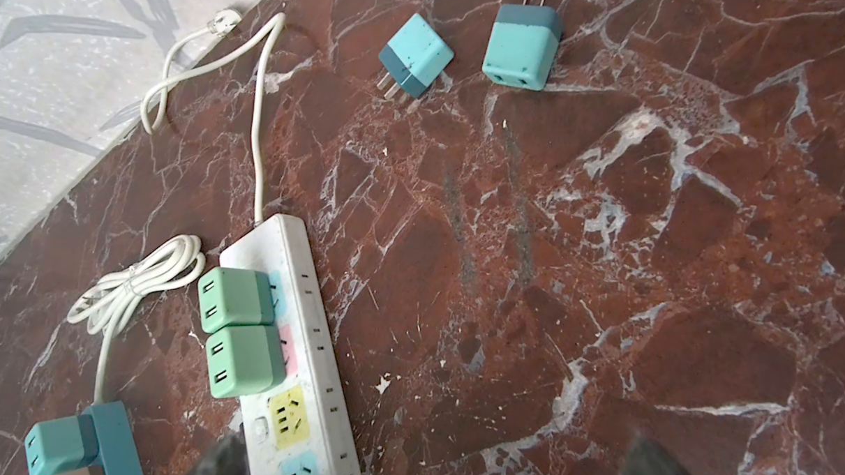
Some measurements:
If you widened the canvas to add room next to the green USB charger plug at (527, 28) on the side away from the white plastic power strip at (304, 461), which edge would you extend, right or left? right
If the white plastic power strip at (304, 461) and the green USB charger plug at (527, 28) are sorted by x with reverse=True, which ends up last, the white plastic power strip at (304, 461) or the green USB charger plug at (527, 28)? the white plastic power strip
